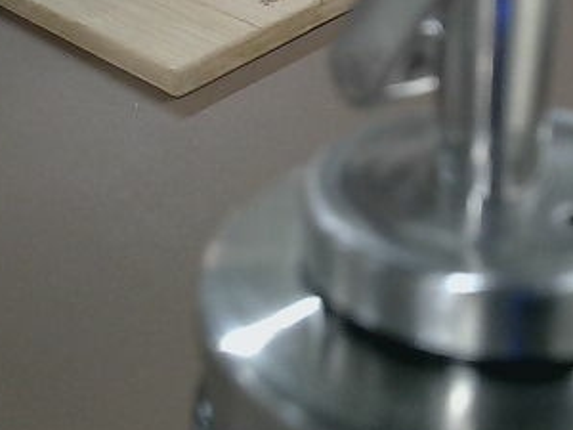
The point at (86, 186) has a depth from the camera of 43 centimeters.
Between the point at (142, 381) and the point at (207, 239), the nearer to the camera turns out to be the point at (142, 381).
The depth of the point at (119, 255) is 39 centimeters.
